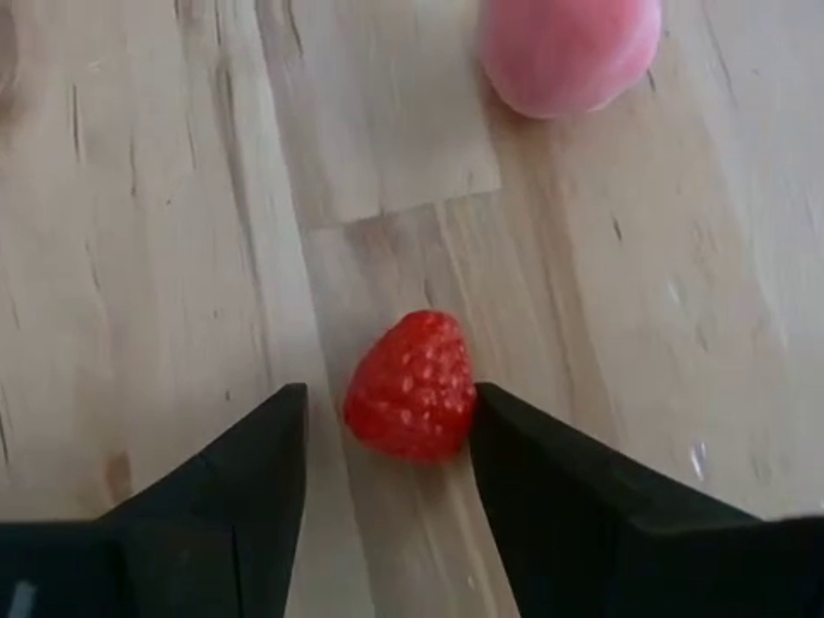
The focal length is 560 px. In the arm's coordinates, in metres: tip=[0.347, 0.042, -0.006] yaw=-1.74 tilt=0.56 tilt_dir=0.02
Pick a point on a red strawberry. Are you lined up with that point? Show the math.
Red strawberry: at (411, 400)
Where the gripper would land: (395, 405)
Offset right in the picture ~ 0.004 m
Offset up in the picture ~ 0.001 m
Picture right, in the arm's axes = (cos(yaw), sin(yaw)) = (cos(-1.74), sin(-1.74)) = (-0.168, -0.986)
Picture up, in the arm's axes = (-sin(yaw), cos(yaw)) = (0.986, -0.168)
Move = offset right * picture right + offset up * picture up = 0.004 * (-0.168, -0.986) + 0.001 * (0.986, -0.168) = (0.000, -0.004) m
New position = tip + move = (0.347, 0.042) + (0.000, -0.004) = (0.347, 0.038) m
Length of the move = sqrt(0.000**2 + (-0.004)**2) = 0.004 m
Lined up (within 0.02 m)? 0.004 < 0.02, so yes
